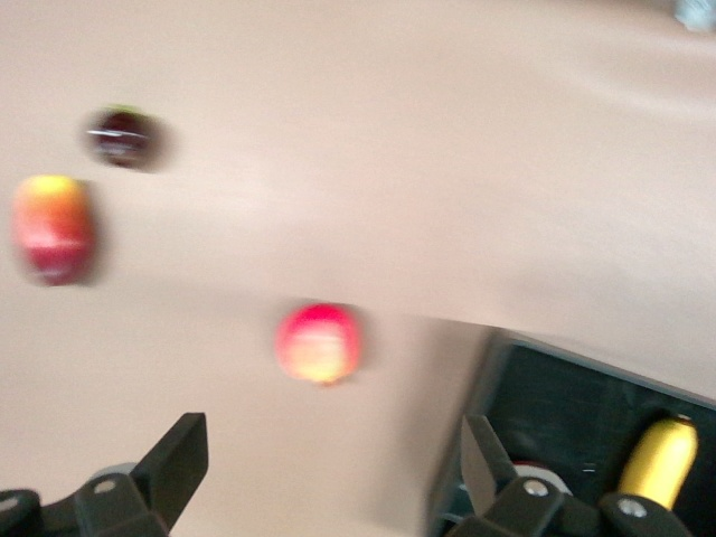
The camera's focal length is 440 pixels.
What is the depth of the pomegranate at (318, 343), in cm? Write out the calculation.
True size: about 7.5 cm
Opposite edges: (314, 381), (323, 303)
Size in pixels = sqrt((323 - 314)^2 + (381 - 303)^2) = 79 px
Distance from the camera = focal length * true size / size in pixels = 440 * 7.5 / 79 = 41.8 cm
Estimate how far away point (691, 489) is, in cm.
44.8
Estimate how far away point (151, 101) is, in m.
0.474
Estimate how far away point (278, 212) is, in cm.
47.1
